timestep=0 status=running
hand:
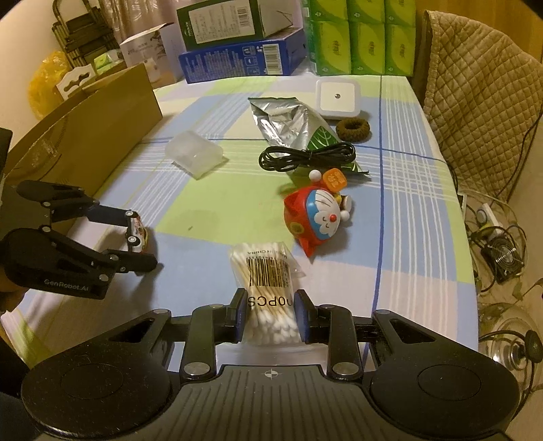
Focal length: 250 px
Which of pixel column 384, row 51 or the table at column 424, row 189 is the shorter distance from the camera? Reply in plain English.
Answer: That would be the table at column 424, row 189.
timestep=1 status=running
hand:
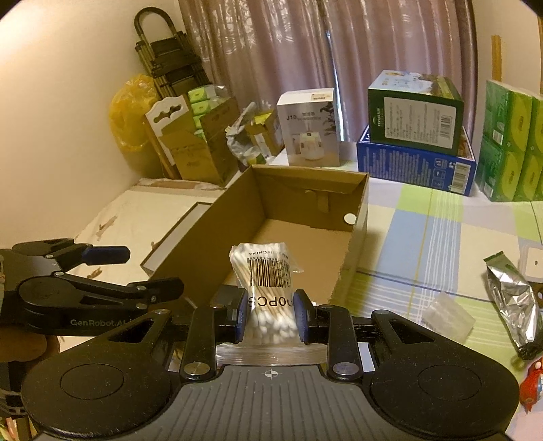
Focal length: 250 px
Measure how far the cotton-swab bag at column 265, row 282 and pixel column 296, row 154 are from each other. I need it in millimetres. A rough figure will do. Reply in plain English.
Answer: It comes to 543 mm.
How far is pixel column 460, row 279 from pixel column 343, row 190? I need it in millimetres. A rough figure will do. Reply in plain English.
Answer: Approximately 249 mm.
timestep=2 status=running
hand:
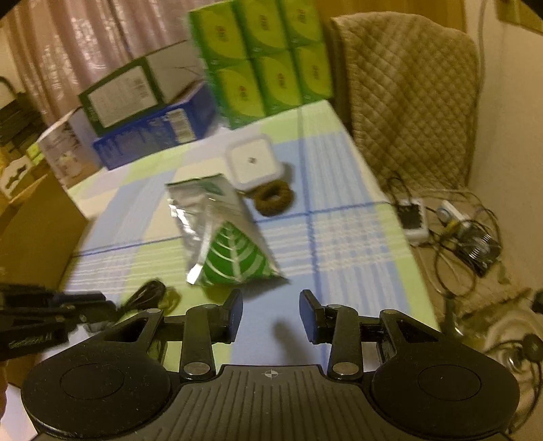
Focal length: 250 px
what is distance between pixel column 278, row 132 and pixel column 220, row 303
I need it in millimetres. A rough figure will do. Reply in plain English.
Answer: Approximately 325 mm.
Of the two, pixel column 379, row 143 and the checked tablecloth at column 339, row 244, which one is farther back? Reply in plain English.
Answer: I'd go with pixel column 379, row 143.
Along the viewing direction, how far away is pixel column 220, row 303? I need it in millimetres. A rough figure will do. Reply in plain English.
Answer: Somewhere near 228 mm.
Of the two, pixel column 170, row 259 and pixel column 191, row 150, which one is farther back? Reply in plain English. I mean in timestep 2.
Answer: Pixel column 191, row 150, by depth.
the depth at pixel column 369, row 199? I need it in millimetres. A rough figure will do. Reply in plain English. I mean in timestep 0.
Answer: 242 mm from the camera.
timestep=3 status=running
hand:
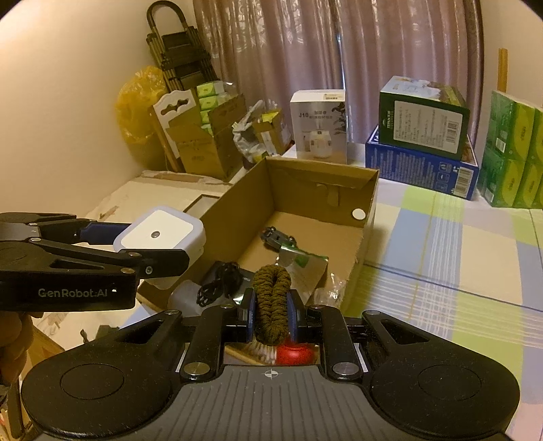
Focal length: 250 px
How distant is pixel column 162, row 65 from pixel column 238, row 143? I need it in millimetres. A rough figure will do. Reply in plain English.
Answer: It's about 915 mm.
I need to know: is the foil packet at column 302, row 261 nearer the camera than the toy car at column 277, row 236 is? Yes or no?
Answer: Yes.
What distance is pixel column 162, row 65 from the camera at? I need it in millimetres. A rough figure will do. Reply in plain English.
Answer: Pixel column 162, row 65 sits about 1320 mm away.
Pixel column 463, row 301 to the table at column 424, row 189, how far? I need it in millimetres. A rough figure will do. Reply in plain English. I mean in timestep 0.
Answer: Estimated: 132 mm.
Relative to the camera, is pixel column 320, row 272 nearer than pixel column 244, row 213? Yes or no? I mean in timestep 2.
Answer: Yes.
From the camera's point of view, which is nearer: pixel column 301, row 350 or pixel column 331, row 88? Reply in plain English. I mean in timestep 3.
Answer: Pixel column 301, row 350 is closer.
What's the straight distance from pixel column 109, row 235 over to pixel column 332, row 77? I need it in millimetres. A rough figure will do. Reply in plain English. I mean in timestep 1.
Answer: 1562 mm or so.
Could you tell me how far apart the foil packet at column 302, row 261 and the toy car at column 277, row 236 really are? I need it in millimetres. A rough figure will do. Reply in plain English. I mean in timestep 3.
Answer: About 103 mm.
